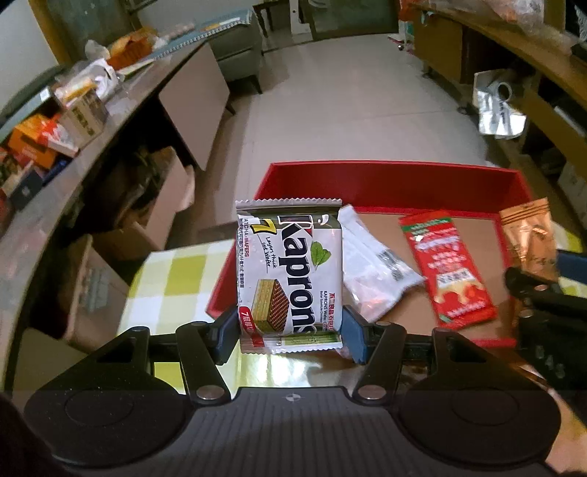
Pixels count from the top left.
Input: Camera-to-point at (494, 151) range, in mm? No need to be exact.
Output: 650
Input: What is the depth value of the point at (104, 424), in mm? No need to be exact.
Output: 40
Input: Tell me the distance from the viewpoint to the point at (447, 98). Report lengths in mm. No need to be exact.
Output: 879
Input: Need depth of the point at (454, 213) from the camera. Report lengths in mm. No need to be exact.
Output: 277
Input: At what distance from the camera does the point at (331, 309) appear, in mm? No need to be exact.
Output: 142
Input: the point at (196, 366) or the point at (335, 338) nearer to camera
Output: point at (196, 366)
